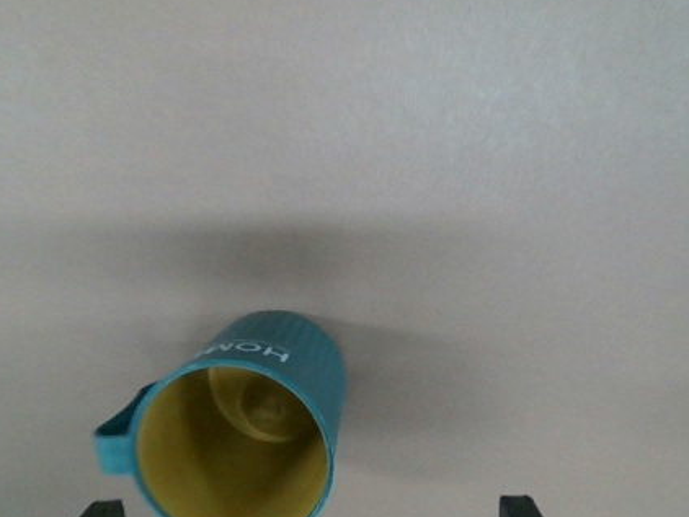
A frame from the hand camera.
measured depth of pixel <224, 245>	32.8 centimeters
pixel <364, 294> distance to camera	32.6 centimeters
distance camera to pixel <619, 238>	31.3 centimeters
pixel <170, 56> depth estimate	31.5 centimeters
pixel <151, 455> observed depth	26.3 centimeters
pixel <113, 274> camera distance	33.4 centimeters
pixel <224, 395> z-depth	33.8 centimeters
